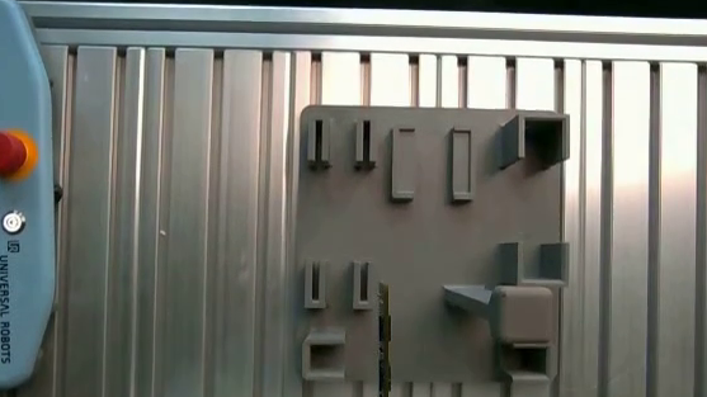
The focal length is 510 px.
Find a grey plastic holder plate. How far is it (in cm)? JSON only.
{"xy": [419, 207], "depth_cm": 39.6}
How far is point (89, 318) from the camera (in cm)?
39.8
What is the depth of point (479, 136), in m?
0.398
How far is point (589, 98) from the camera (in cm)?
40.7
